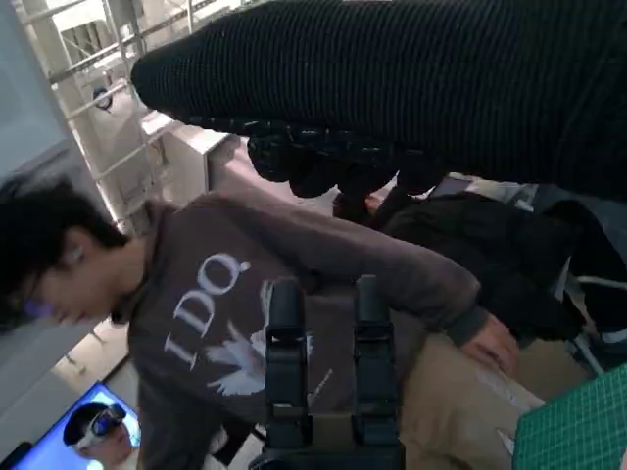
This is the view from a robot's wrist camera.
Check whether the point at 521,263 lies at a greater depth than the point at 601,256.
No.

